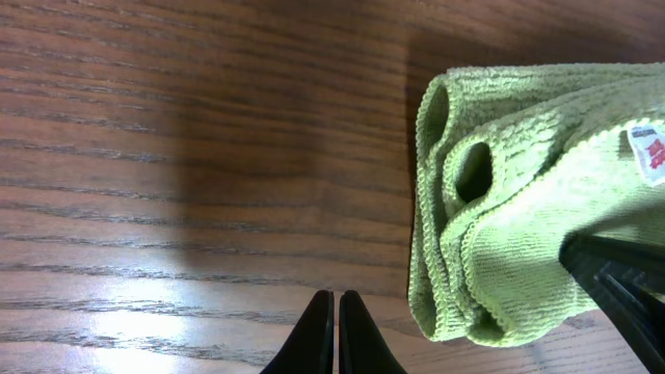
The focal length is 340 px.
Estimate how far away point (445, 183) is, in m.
0.127
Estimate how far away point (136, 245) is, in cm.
11.7
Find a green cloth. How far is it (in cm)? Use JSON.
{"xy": [530, 177], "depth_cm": 12.3}
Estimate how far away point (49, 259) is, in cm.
11.0
